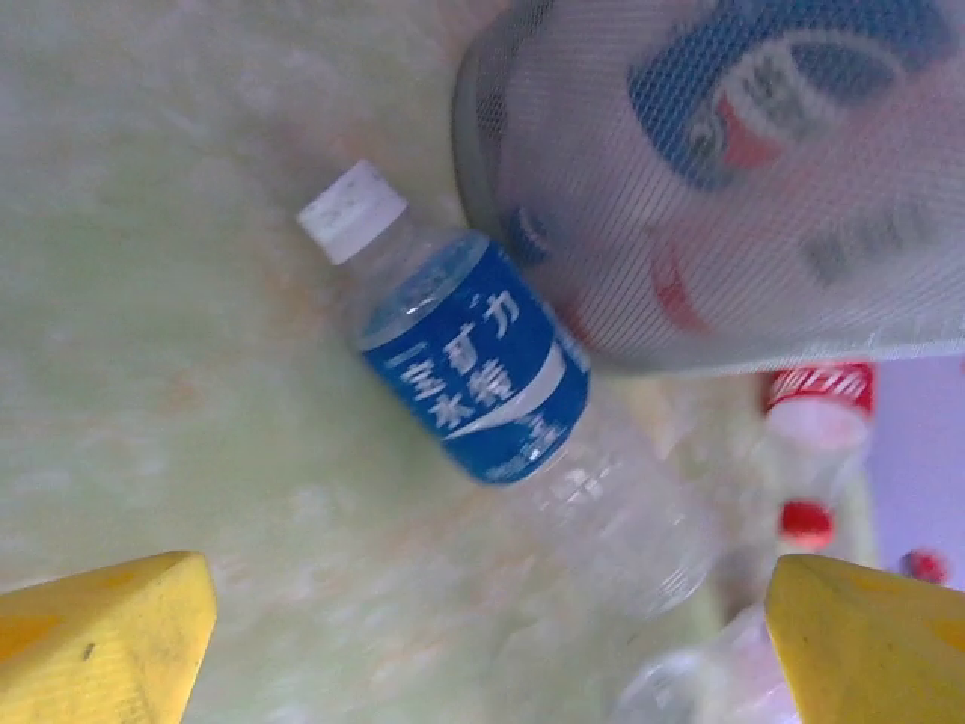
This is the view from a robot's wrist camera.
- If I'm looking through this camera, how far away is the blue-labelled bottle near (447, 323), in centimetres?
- About 18.4cm.
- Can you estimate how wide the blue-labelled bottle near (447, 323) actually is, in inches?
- Approximately 2.4in.
